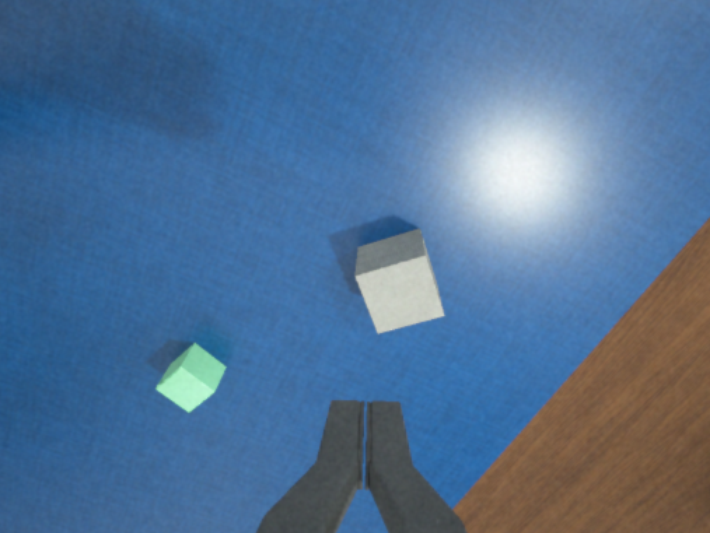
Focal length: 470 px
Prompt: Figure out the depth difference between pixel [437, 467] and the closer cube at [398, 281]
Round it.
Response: The gap is 0.13 m.

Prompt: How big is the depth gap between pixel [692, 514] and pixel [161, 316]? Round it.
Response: Pixel [692, 514] sits 1.03 m further back.

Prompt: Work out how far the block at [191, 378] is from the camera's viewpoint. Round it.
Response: It's 0.33 m away.

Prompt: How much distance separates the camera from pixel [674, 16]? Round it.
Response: 0.25 m, roughly.

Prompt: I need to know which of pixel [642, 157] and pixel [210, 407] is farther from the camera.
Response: It would be pixel [210, 407].

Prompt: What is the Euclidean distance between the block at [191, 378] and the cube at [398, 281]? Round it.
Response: Estimated: 0.17 m.

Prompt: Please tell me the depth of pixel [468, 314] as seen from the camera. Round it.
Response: Around 0.33 m.

